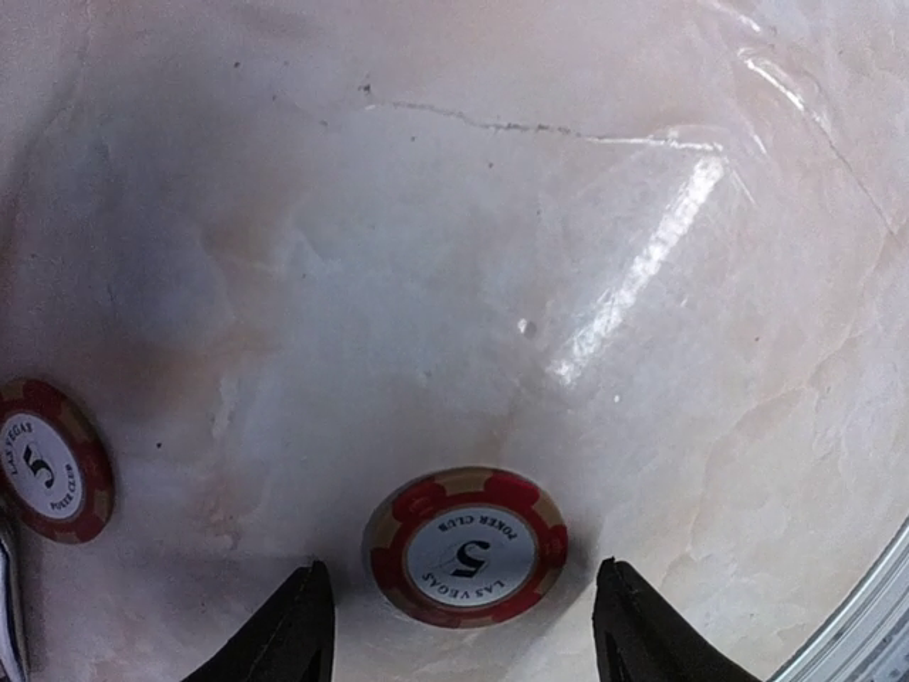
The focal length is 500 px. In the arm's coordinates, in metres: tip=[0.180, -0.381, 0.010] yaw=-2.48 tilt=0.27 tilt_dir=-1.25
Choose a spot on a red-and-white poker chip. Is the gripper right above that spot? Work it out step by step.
Red-and-white poker chip: at (469, 546)
Spot straight below the gripper: (460, 582)
Offset right in the picture ~ 0.001 m
Offset up in the picture ~ 0.009 m
Picture right, in the arm's axes = (cos(yaw), sin(yaw)) = (cos(-2.48), sin(-2.48)) = (-0.789, -0.614)
Picture up, in the arm's axes = (-sin(yaw), cos(yaw)) = (0.614, -0.789)
Move = offset right * picture right + offset up * picture up = 0.001 * (-0.789, -0.614) + 0.009 * (0.614, -0.789) = (0.005, -0.008) m
Target = tip + move = (0.180, -0.381) + (0.005, -0.008) = (0.185, -0.389) m
Distance to move = sqrt(0.005**2 + (-0.008)**2) = 0.009 m
Lined up (within 0.02 m)? 0.009 < 0.02, so yes
